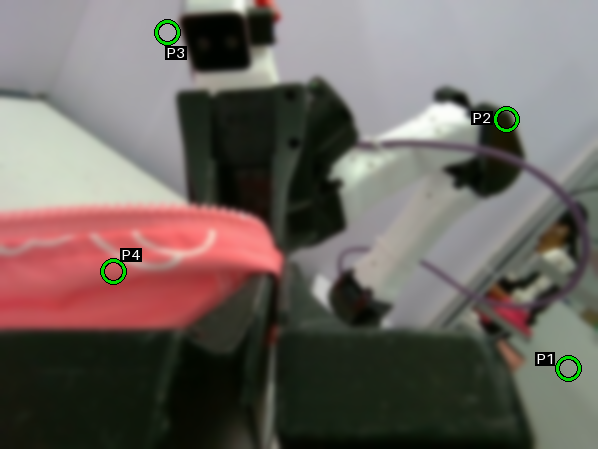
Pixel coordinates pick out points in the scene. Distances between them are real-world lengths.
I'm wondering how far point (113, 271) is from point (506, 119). about 42.4 centimeters
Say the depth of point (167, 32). about 77.4 centimeters
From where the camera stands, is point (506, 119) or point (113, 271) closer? point (113, 271)
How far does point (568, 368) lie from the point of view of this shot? about 215.4 centimeters
